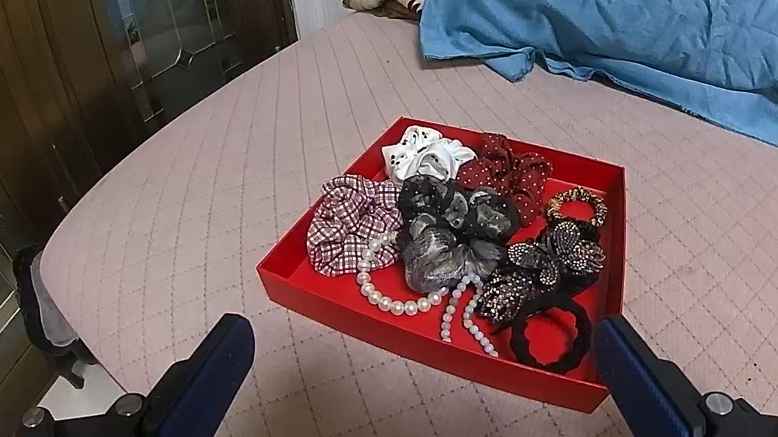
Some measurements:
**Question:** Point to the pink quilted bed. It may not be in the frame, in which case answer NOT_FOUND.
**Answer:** [722, 286]

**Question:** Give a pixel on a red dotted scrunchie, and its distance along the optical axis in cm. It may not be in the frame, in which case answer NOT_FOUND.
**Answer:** [507, 169], 36.5 centimetres

